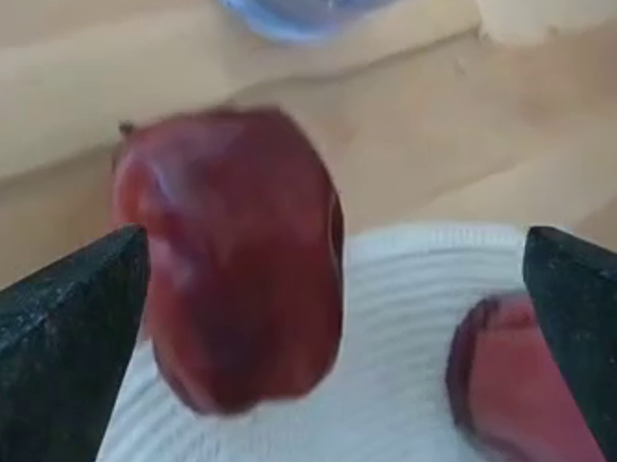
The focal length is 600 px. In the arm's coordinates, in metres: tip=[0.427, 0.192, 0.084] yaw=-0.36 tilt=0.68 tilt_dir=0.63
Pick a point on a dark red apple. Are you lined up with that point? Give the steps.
Dark red apple: at (229, 262)
Where the gripper would land if lowered vertically: (264, 255)
Offset right in the picture ≈ -0.009 m
Offset up in the picture ≈ -0.002 m
Picture right, in the arm's axes = (cos(yaw), sin(yaw)) = (cos(-0.36), sin(-0.36)) = (0.936, -0.352)
Picture up, in the arm's axes = (-sin(yaw), cos(yaw)) = (0.352, 0.936)
Move = offset right × picture right + offset up × picture up = -0.009 × (0.936, -0.352) + (-0.002) × (0.352, 0.936) = (-0.009, 0.001) m
New position = tip + move = (0.427, 0.192) + (-0.009, 0.001) = (0.418, 0.193) m
Length of the move = √((-0.009)² + 0.001²) = 0.009 m
Lined up (within 0.02 m)? 0.009 < 0.02, so yes
